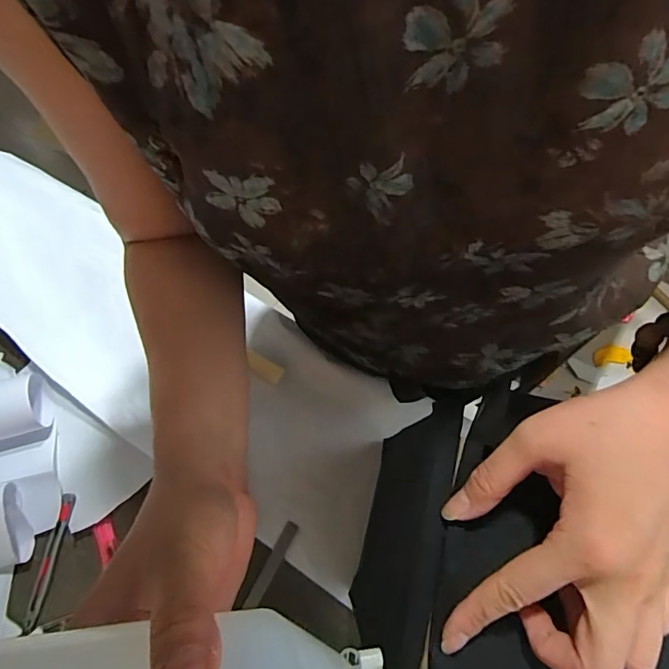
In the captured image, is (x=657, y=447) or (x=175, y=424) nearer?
(x=657, y=447)

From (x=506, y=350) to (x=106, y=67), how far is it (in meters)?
0.310

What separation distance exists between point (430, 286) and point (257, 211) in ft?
0.332

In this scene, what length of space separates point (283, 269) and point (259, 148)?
0.072m

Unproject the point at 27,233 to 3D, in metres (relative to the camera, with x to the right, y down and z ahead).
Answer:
(-0.465, -0.153, 0.723)

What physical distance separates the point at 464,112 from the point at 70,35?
15.8 centimetres

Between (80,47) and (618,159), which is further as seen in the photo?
(80,47)

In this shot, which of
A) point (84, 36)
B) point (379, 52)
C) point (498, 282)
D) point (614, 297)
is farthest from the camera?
point (614, 297)

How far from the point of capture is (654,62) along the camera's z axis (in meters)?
0.149

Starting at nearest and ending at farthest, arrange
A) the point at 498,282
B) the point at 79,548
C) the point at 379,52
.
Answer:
1. the point at 379,52
2. the point at 498,282
3. the point at 79,548

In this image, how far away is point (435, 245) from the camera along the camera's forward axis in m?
0.225

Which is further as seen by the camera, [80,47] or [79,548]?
[79,548]

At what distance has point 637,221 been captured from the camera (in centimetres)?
19.1

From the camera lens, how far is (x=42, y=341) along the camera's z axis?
0.627 metres

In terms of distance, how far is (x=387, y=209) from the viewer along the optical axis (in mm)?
202

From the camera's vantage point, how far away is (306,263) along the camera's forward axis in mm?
249

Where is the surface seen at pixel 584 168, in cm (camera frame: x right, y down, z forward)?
(9.2, -6.1, 17.6)

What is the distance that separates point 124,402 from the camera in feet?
1.980

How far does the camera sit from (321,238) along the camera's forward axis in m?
0.232

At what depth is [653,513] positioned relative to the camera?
0.211 m

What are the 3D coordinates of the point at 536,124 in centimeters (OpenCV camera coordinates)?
(7.2, -7.5, 16.9)

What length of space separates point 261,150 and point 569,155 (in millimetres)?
120

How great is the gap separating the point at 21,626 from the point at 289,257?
560 mm
